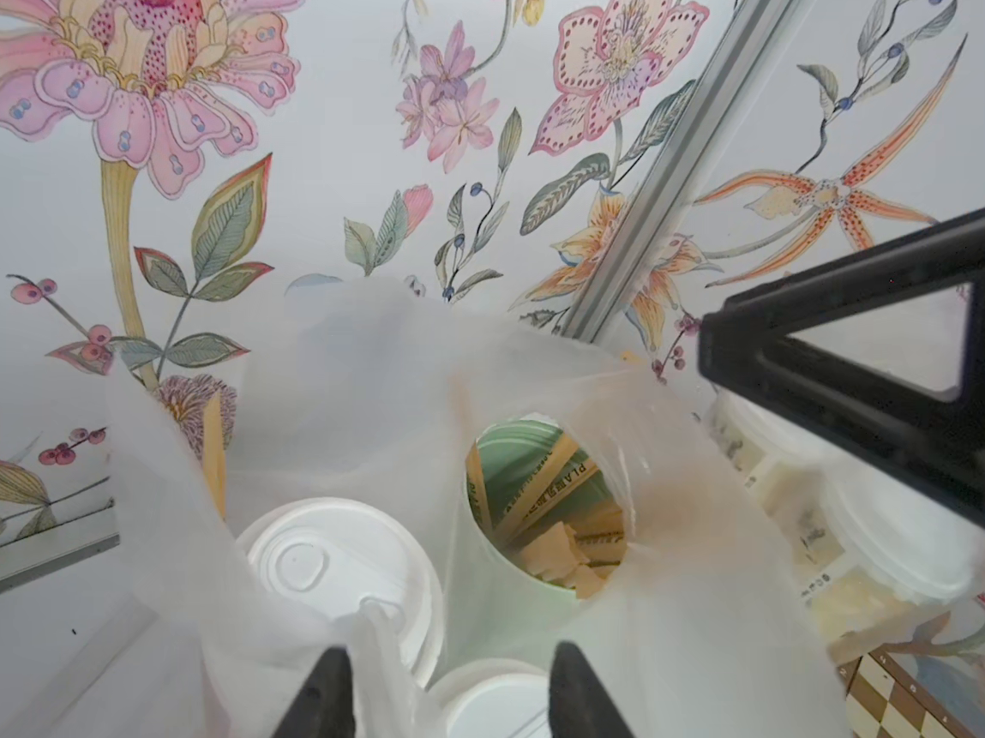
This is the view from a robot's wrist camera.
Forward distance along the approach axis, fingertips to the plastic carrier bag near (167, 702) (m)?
0.144 m along the approach axis.

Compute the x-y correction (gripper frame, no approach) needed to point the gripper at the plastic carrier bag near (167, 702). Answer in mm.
The gripper should go 161 mm to the left and 223 mm down.

